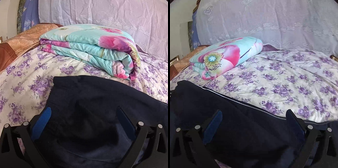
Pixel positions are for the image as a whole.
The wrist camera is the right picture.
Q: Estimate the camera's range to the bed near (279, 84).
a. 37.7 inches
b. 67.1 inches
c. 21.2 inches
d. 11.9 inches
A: d. 11.9 inches
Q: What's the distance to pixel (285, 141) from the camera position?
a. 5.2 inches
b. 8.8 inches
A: a. 5.2 inches
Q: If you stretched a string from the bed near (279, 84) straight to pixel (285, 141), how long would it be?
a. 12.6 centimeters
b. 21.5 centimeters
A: b. 21.5 centimeters
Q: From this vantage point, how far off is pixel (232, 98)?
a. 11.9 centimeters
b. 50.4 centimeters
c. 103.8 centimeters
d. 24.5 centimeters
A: d. 24.5 centimeters
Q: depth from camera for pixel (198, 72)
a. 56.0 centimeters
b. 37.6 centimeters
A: b. 37.6 centimeters
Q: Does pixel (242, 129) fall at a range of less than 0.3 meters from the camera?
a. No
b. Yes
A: b. Yes
